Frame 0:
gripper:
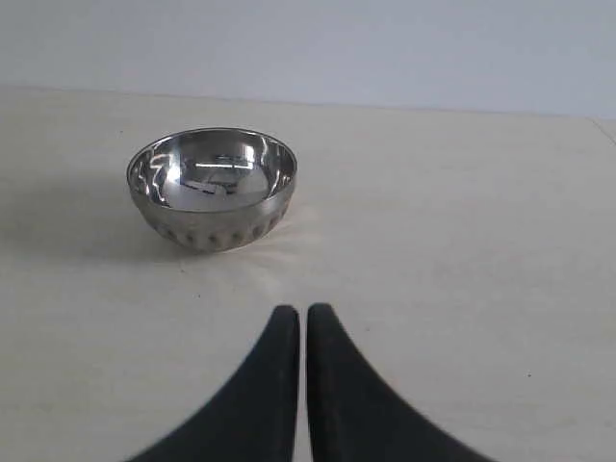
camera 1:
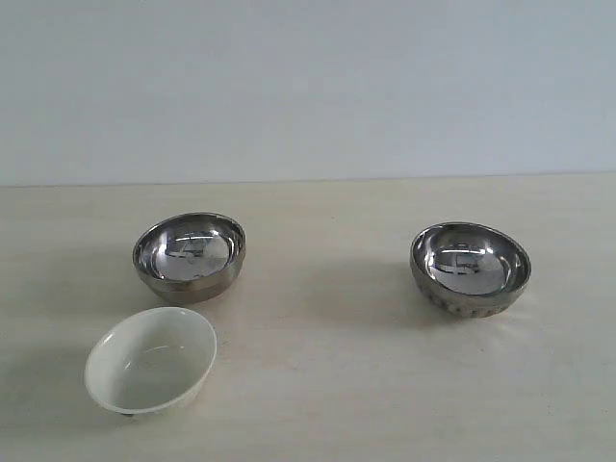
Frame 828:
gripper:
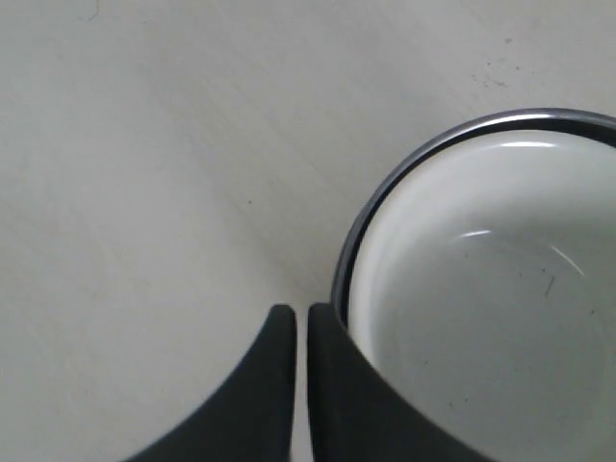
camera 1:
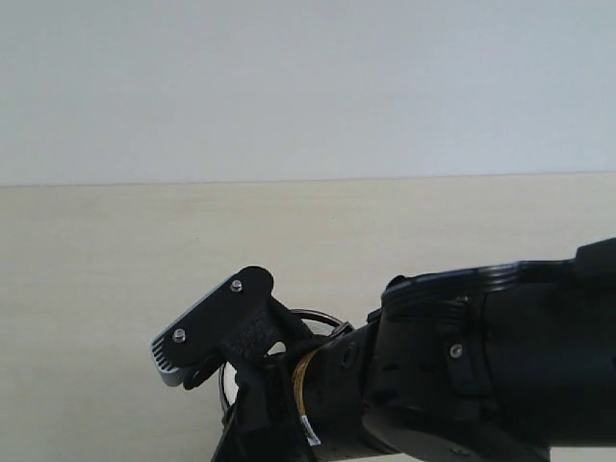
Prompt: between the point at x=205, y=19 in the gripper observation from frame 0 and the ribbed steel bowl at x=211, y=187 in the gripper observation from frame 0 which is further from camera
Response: the point at x=205, y=19 in the gripper observation from frame 0

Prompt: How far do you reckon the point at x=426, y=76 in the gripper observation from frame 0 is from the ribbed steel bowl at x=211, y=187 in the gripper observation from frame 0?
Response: 36.8 cm

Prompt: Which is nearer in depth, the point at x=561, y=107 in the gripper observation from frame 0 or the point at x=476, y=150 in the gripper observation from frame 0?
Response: the point at x=476, y=150 in the gripper observation from frame 0

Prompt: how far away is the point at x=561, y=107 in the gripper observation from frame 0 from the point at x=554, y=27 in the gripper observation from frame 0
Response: 11.6 cm

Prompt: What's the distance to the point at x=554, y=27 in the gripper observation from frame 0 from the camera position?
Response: 60.3 cm

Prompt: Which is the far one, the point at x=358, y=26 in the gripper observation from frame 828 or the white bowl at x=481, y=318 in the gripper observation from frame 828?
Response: the point at x=358, y=26 in the gripper observation from frame 828

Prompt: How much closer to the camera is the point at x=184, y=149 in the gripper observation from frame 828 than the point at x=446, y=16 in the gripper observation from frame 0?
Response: 36.1 cm

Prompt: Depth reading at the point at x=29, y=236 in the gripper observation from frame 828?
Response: 22.4 cm

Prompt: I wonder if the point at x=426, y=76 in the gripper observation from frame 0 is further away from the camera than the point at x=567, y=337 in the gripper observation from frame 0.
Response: yes

